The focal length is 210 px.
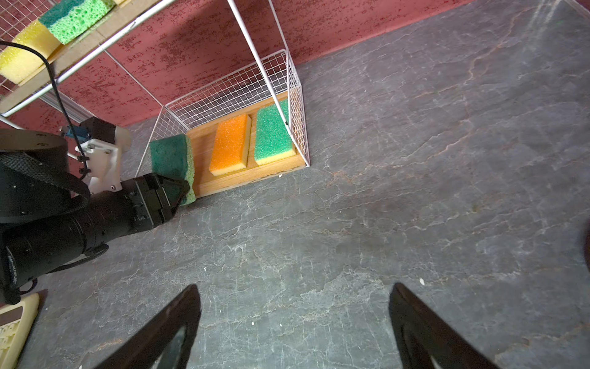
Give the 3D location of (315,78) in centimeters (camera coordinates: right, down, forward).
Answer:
(5.0, -19.9, 43.7)

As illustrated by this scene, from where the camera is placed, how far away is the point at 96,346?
0.329 metres

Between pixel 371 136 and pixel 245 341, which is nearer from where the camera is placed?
pixel 245 341

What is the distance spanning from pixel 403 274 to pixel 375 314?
0.162 ft

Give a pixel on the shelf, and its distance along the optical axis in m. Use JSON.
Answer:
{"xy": [242, 180], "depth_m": 0.359}

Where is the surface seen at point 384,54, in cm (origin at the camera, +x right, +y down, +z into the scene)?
(17.8, -22.2, 39.4)

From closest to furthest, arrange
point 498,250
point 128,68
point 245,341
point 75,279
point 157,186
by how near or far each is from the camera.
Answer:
point 498,250 < point 245,341 < point 157,186 < point 75,279 < point 128,68

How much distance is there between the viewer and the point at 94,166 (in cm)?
26.1

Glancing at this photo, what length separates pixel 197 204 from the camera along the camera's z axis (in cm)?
39.4

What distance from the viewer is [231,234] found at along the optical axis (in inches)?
13.14

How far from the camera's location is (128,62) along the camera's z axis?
1.746 feet

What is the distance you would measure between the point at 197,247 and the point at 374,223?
0.282 meters

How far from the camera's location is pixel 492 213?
0.223 m

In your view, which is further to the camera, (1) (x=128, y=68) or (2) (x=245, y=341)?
(1) (x=128, y=68)

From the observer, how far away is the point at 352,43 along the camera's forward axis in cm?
44.8

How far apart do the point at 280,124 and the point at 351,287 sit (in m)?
0.256

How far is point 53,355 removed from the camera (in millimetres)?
354

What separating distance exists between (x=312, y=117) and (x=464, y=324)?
0.328 meters
